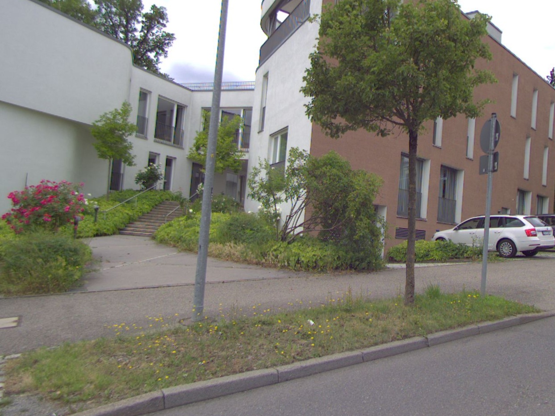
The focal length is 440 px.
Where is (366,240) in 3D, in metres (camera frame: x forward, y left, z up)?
(10.59, -2.19, -0.78)

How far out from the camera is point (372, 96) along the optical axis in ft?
16.5

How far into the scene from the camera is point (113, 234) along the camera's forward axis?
16.6m

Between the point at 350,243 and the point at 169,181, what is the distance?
1883cm

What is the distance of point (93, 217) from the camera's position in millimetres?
16693

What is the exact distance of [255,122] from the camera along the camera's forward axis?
20.6 metres

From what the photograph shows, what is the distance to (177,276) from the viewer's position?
30.4 feet

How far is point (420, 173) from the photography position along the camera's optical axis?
19.2 metres

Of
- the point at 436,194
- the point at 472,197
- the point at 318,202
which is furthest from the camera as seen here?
the point at 472,197

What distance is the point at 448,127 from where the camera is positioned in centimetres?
2007

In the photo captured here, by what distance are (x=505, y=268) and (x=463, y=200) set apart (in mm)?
10826

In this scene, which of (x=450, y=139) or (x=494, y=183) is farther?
(x=494, y=183)

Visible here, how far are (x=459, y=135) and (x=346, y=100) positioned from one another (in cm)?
1720

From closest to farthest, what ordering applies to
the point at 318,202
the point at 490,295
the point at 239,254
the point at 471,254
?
the point at 490,295
the point at 239,254
the point at 318,202
the point at 471,254

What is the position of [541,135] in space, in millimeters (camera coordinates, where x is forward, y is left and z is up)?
(27519, -17541, 4657)

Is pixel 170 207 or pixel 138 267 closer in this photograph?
pixel 138 267

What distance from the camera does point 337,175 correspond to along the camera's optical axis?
10736 millimetres

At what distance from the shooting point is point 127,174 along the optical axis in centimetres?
2471

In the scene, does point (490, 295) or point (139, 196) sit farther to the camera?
point (139, 196)

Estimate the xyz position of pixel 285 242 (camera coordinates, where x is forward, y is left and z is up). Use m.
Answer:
(11.13, -0.22, -0.84)

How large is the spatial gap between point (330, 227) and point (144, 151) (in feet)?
54.2

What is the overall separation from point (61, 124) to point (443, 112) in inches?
699

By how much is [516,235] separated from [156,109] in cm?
2395
